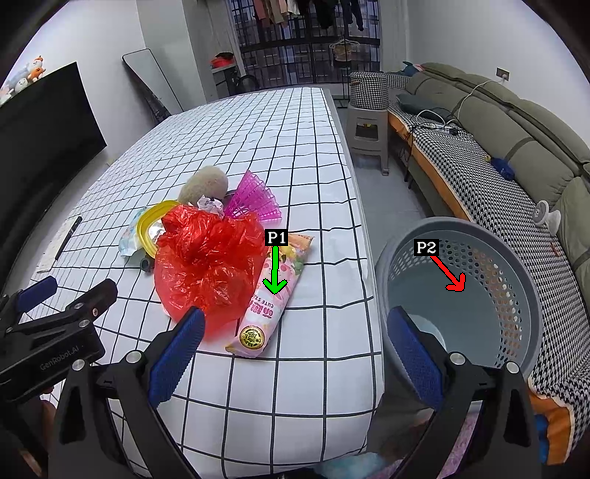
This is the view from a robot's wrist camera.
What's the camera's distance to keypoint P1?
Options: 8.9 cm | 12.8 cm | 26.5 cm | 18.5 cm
18.5 cm
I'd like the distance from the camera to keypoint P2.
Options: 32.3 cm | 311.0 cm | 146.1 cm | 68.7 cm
32.3 cm
